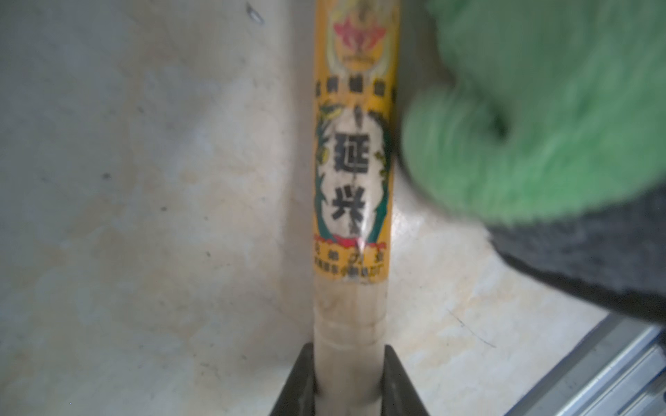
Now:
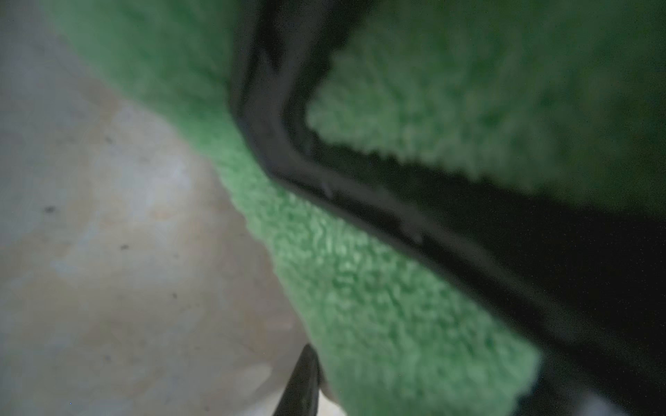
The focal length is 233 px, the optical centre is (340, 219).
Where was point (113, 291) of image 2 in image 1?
[159, 246]
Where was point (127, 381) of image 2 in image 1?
[177, 322]
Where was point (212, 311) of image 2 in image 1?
[241, 270]
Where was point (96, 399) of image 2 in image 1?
[156, 333]
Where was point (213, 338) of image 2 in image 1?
[243, 296]
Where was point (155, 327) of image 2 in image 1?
[194, 280]
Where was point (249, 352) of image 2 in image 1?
[277, 312]
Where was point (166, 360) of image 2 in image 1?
[205, 309]
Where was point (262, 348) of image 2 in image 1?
[289, 310]
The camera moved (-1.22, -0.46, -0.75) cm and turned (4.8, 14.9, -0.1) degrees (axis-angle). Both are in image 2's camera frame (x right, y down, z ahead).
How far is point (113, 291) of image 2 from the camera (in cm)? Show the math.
In image 1: (159, 246)
Lens distortion: small
With the camera's turn undone = (159, 246) rotated by (-4.8, -14.9, 0.1) degrees = (29, 277)
Disparity in x = 29 - 113 = -84 px
Pixels from centre = 29 - 340 = -311 px
Depth = (focal length · move right - pixels from centre · move ahead) / disparity = (233 · (-1.22) - (-311) · (-0.75)) / (-84) = (-284.26 - 233.25) / (-84) = -517.51 / (-84) = 6.2 cm
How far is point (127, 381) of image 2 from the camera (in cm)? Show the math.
In image 1: (177, 322)
Lens distortion: small, but non-square pixels can throw off triangulation
Depth ≈ 6.6 cm
